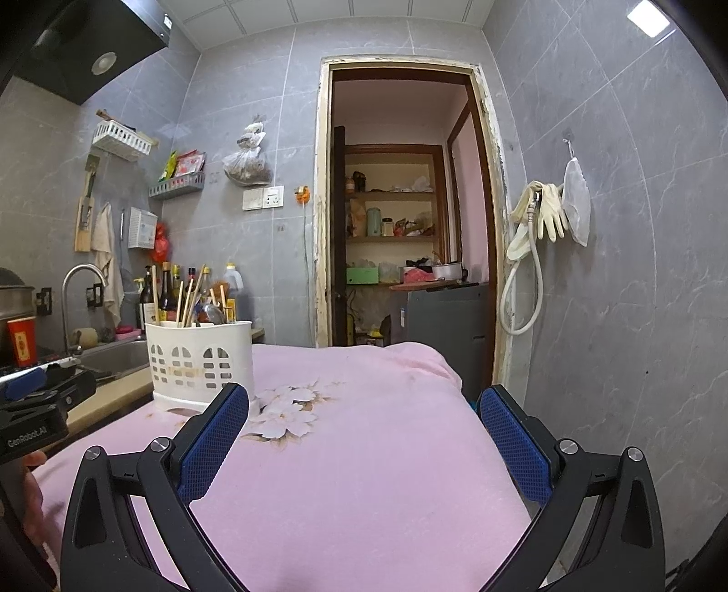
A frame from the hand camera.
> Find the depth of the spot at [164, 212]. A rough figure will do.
The distance between the lens and the spot at [164, 212] is 101cm.
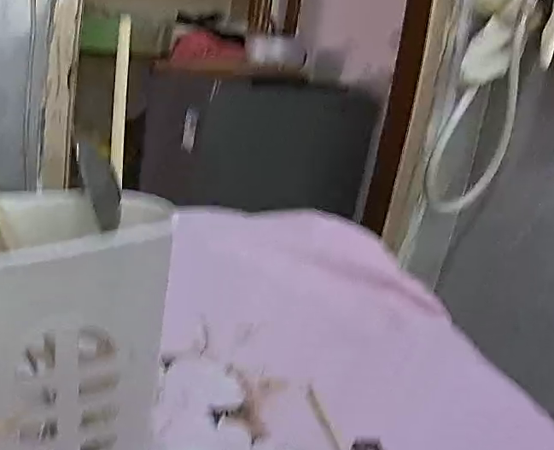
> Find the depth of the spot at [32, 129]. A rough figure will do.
The distance between the lens and the spot at [32, 129] is 76cm.
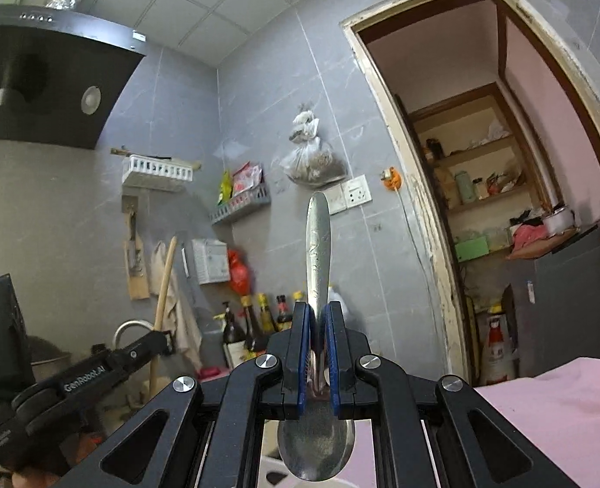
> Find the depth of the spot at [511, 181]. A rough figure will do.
The distance between the lens and the spot at [511, 181] is 146cm.
